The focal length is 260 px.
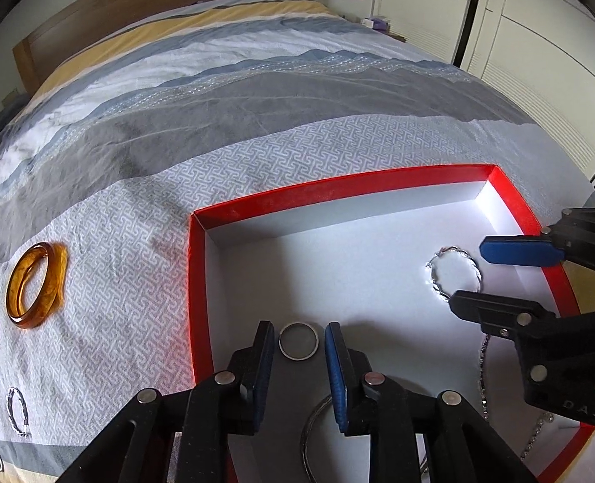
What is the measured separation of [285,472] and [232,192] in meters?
0.163

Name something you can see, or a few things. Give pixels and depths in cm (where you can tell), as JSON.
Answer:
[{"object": "amber bangle", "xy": [37, 286]}, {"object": "red box", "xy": [335, 184], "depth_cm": 12.8}, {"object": "small silver ring", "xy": [299, 341]}]

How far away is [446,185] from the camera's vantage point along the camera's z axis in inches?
5.71

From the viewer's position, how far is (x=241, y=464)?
7.3 centimetres

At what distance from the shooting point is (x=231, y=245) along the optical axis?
14.0cm

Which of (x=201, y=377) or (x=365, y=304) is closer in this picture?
(x=201, y=377)

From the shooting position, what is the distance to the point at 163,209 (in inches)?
6.09

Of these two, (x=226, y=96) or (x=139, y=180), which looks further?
(x=226, y=96)

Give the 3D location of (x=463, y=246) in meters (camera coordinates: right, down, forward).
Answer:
(0.110, 0.001, 0.146)

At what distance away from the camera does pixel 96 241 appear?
14.0 cm

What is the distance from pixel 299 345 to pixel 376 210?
0.090 metres

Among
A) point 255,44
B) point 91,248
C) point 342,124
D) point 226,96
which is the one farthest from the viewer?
point 255,44

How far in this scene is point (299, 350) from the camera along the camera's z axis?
11.4 centimetres

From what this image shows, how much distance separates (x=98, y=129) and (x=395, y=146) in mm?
336

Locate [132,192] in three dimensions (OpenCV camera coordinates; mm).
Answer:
(-123, -39, 162)

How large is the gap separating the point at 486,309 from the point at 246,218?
0.128 metres

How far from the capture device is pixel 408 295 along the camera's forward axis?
5.08 inches

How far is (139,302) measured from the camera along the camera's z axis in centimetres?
12.0
